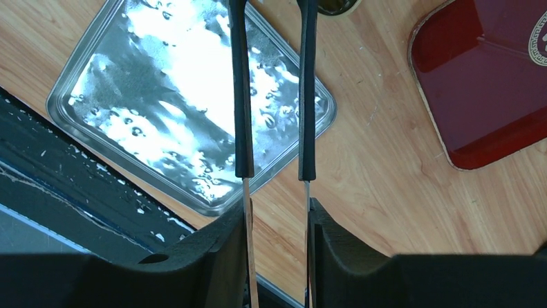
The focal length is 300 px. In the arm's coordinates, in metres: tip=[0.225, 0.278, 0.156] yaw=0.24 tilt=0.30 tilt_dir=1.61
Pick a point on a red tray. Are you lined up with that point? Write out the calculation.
Red tray: pixel (497, 57)
Going straight down, the gripper lands at: (274, 103)
Offset right in the picture ≈ 0.189 m
Offset up in the picture ≈ 0.040 m
Picture right, in the arm's axes = (cos(yaw), sin(yaw)) = (cos(0.24), sin(0.24)) = (0.971, 0.238)
Picture up, in the arm's axes = (-sin(yaw), cos(yaw)) = (-0.238, 0.971)
Move = offset right × picture right + offset up × picture up = 0.189 × (0.971, 0.238) + 0.040 × (-0.238, 0.971) = (0.174, 0.084) m
Target = tip + move = (0.225, 0.278) + (0.174, 0.084) = (0.399, 0.362) m
Length of the move = √(0.174² + 0.084²) = 0.193 m
Lined up (within 0.02 m)? 0.193 ≥ 0.02, so no
